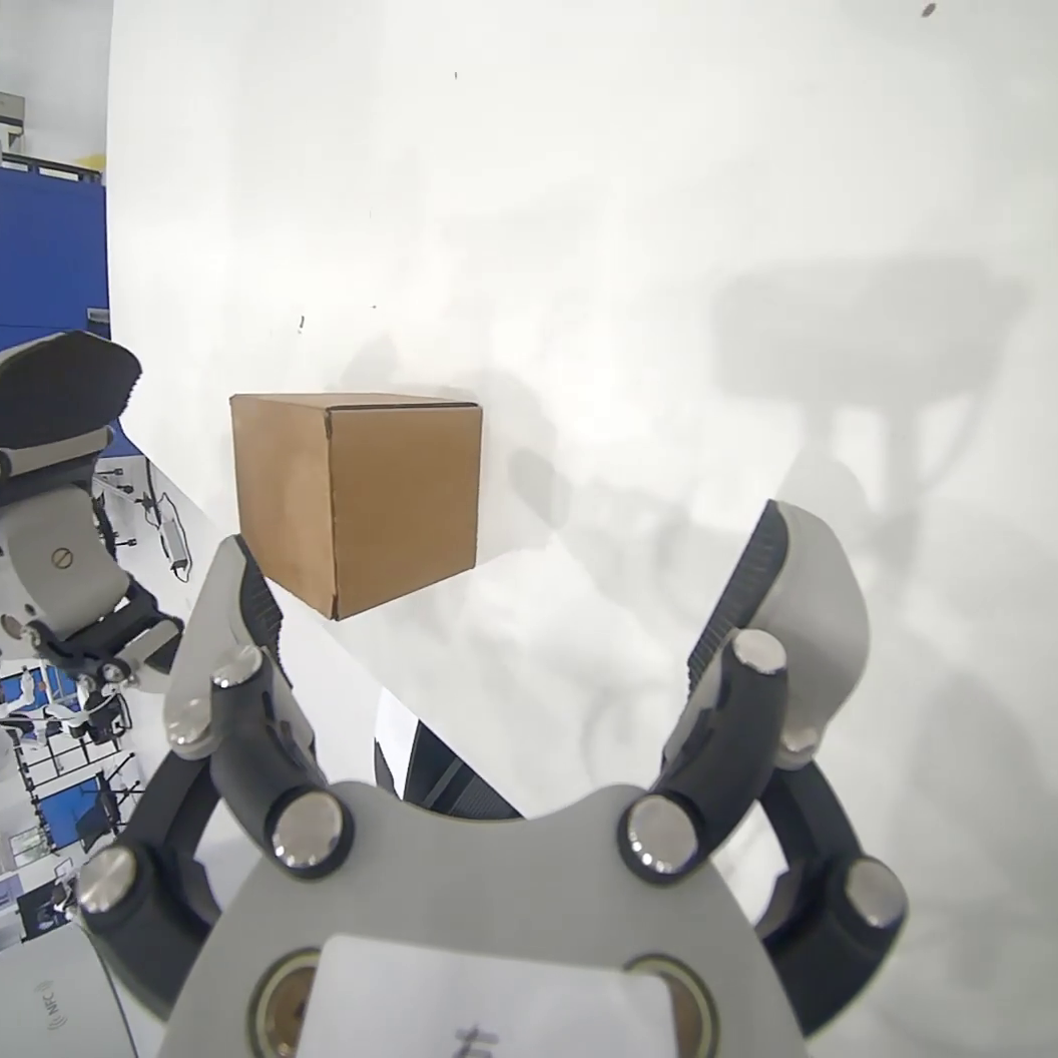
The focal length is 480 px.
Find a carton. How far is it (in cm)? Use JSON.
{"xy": [357, 499], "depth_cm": 17.8}
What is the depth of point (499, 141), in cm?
19.5
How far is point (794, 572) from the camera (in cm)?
8.2
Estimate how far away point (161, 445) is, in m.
0.512
